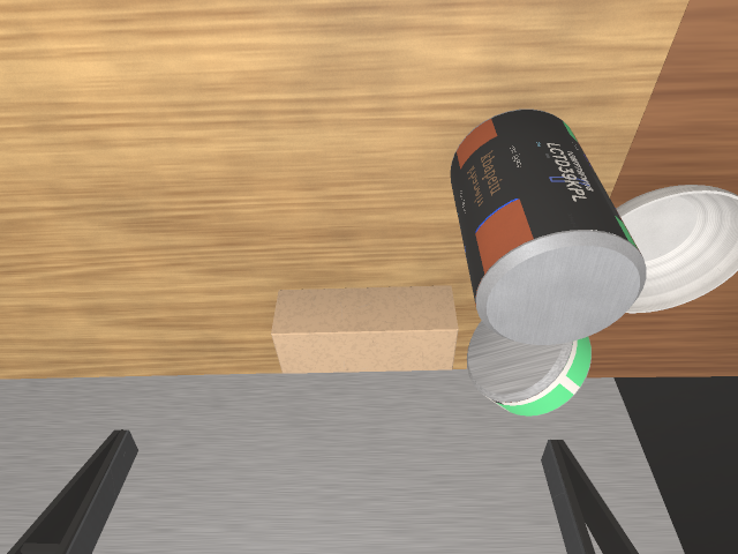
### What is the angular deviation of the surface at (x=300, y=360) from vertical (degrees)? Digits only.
90

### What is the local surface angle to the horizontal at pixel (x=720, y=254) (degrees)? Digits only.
53

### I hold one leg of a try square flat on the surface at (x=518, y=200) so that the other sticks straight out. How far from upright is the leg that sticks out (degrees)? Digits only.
90

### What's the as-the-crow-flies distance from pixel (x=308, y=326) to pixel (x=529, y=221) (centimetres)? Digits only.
18.9

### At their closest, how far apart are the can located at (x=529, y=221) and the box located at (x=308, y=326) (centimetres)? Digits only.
7.1

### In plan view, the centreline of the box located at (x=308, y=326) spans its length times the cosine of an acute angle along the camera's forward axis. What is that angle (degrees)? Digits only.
88

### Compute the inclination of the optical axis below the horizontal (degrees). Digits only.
44

